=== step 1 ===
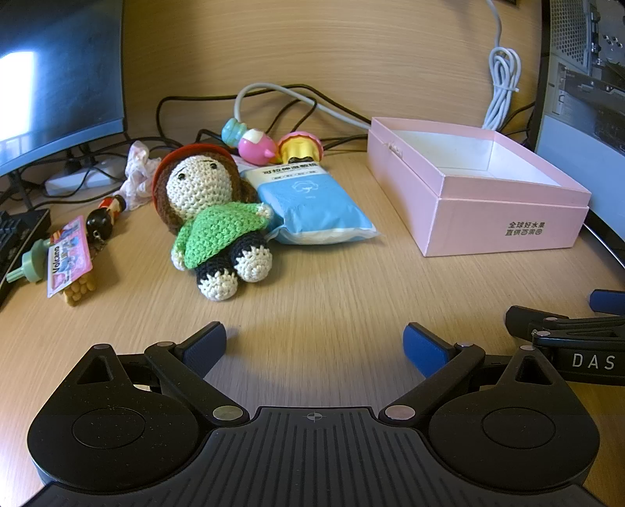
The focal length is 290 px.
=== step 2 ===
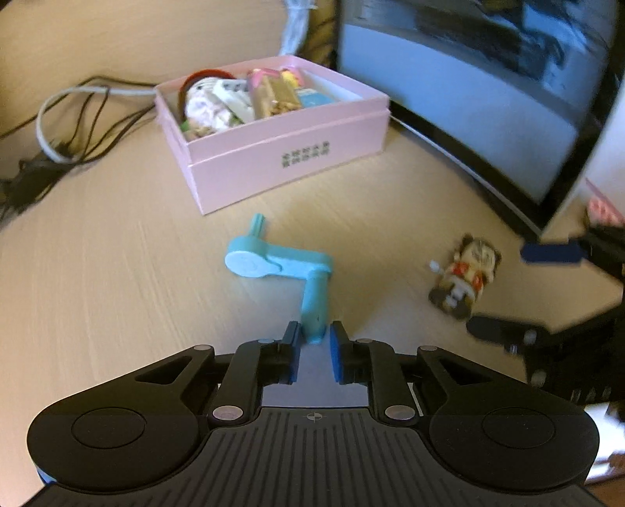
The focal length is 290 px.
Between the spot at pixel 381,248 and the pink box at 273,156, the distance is 11.1 centimetres.
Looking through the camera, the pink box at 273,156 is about 22.4 centimetres away.
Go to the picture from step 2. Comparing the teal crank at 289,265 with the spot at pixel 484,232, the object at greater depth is the spot at pixel 484,232.
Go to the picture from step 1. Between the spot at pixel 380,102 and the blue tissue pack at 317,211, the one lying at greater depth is the spot at pixel 380,102.
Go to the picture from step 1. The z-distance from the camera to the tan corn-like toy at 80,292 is 17.0 centimetres.
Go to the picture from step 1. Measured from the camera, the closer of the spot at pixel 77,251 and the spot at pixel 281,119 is the spot at pixel 77,251.
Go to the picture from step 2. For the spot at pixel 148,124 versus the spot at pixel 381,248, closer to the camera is the spot at pixel 381,248.
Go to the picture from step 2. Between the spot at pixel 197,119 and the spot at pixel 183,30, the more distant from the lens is the spot at pixel 183,30.
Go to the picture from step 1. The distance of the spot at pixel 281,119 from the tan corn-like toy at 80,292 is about 33.9 centimetres.
